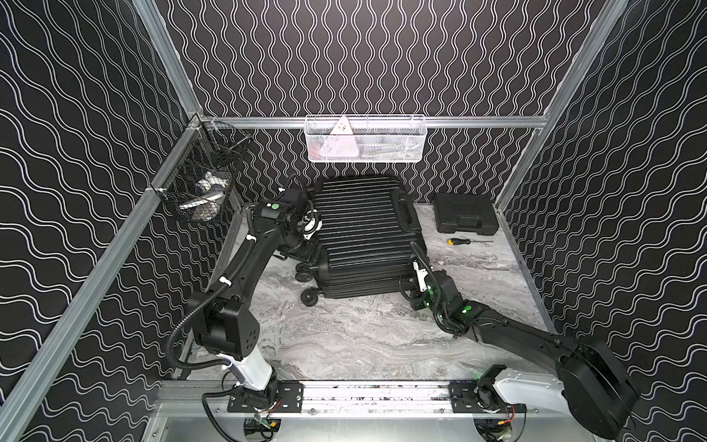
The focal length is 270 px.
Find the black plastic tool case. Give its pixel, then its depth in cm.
(471, 213), 112.6 cm
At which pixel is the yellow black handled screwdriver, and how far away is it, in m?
(451, 241), 1.079 m
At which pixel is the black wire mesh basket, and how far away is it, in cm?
(197, 185), 85.6 cm
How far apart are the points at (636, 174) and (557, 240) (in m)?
0.307
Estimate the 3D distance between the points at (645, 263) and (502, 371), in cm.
40.8
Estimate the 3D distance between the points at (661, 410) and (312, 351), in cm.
82.3
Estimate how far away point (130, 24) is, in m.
0.675
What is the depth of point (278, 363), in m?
0.817
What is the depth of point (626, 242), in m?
0.660
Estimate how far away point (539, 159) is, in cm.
101.2
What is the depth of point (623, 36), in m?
0.696
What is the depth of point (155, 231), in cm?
75.3
